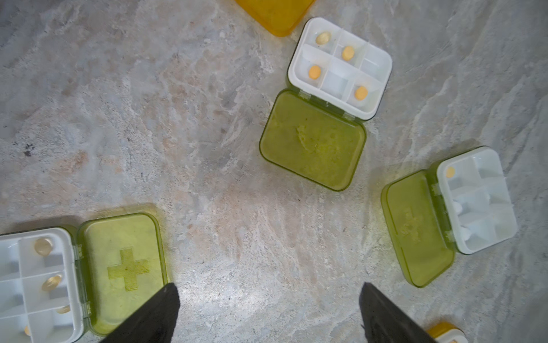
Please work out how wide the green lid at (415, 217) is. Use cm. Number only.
6.5

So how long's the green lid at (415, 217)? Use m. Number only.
0.106

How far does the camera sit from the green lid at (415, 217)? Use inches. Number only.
8.3

